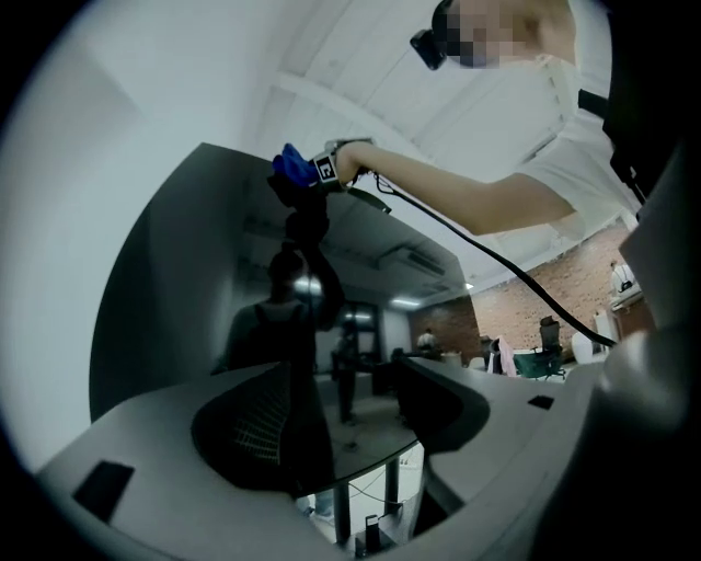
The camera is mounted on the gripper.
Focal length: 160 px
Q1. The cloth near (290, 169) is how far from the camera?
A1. 12.9 inches

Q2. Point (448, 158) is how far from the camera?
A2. 54.6 inches

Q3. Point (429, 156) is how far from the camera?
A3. 54.8 inches

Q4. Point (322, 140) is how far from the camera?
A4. 49.9 inches

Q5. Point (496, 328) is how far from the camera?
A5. 123.0 inches

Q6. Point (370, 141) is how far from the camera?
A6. 11.3 inches

